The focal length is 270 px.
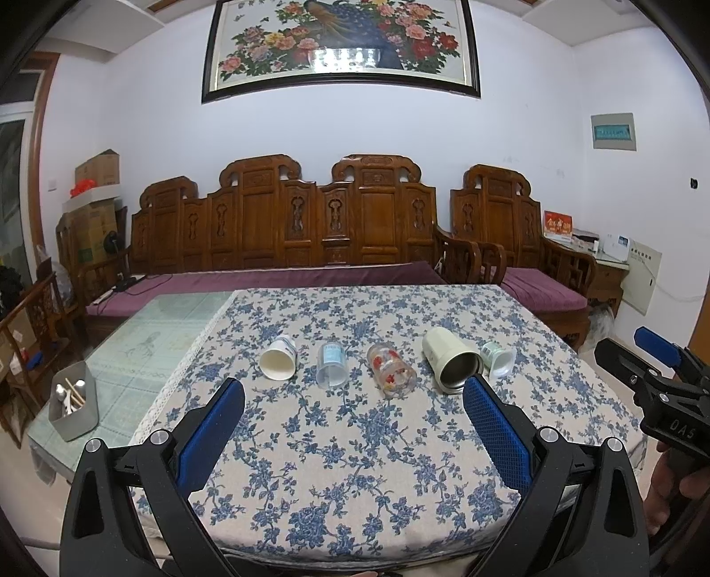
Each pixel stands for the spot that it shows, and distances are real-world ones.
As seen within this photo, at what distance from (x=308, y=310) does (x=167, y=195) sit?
1.521 metres

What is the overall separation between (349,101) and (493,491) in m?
1.819

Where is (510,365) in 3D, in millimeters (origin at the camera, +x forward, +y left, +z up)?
(505, -334, -136)

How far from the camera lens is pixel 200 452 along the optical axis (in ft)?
0.226

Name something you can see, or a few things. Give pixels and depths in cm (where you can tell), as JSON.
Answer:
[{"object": "large cream steel-lined cup", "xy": [451, 366]}, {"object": "glass tumbler", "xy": [391, 371]}, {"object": "clear plastic cup", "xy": [332, 366]}, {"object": "table", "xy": [355, 444], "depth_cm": 37.1}, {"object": "framed peacock painting", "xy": [342, 45]}, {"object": "white paper cup", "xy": [278, 357], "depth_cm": 49.4}]

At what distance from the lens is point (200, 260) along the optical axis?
153.9 centimetres

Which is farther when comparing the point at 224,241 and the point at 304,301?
the point at 224,241

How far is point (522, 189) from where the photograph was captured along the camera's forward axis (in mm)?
1480

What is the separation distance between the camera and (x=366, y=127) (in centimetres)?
139.2

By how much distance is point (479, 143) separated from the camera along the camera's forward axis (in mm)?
1413

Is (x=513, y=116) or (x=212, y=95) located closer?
(x=212, y=95)

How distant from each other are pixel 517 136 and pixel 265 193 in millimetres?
1719

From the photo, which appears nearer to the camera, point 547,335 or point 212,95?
point 547,335

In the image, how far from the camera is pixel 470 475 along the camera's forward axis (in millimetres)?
303

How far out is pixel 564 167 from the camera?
1.410 meters

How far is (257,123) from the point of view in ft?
4.418

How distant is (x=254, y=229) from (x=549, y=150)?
2131 millimetres

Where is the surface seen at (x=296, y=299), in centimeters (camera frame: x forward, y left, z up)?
(85.0, 18.4, 0.8)
